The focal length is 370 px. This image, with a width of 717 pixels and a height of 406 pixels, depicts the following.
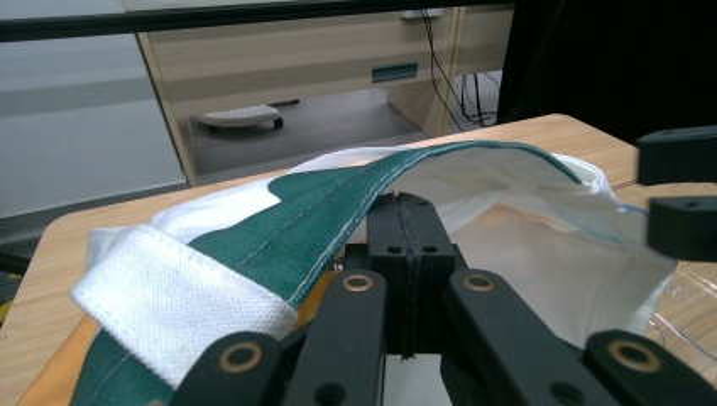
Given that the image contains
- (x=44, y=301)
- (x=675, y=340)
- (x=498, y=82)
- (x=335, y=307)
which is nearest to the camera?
(x=335, y=307)

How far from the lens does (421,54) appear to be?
1567 mm

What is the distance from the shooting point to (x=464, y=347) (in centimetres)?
7.2

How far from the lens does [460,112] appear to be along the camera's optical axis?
1.858 metres

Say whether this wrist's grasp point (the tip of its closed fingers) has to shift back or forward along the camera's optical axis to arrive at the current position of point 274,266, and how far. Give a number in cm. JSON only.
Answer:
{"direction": "back", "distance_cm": 1.9}

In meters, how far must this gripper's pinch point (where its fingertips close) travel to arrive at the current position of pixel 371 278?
0.042

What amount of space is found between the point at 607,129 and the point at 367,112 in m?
1.194

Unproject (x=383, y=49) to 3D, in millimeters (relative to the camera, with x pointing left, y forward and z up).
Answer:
(-97, 1488, 623)

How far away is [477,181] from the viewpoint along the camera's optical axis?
175 mm

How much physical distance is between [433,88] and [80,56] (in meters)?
1.365

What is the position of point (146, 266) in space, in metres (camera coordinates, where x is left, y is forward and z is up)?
(0.053, 0.090, -0.016)

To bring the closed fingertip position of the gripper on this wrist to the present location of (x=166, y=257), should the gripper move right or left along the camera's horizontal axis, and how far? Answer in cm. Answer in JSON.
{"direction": "left", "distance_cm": 5.7}

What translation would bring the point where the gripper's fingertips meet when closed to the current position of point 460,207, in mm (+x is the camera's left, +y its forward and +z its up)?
(-41, 71, 5)

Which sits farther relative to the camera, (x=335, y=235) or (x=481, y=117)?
(x=481, y=117)

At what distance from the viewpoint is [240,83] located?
1356mm

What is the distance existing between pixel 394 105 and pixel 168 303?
2.206 meters

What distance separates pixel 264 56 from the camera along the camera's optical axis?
4.382ft

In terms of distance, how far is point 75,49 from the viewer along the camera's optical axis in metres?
1.084

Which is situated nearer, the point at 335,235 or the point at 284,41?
the point at 335,235

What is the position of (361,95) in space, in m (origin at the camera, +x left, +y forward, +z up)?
(-0.012, 2.349, 0.689)

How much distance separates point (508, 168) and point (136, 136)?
1.419m

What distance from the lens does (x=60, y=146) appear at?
120.5 cm

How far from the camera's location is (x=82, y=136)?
1.214 meters

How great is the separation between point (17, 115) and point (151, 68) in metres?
0.409

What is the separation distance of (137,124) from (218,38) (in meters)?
0.410

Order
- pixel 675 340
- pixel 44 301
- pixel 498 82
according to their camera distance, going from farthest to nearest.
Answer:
pixel 498 82
pixel 44 301
pixel 675 340

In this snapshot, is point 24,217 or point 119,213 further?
point 24,217
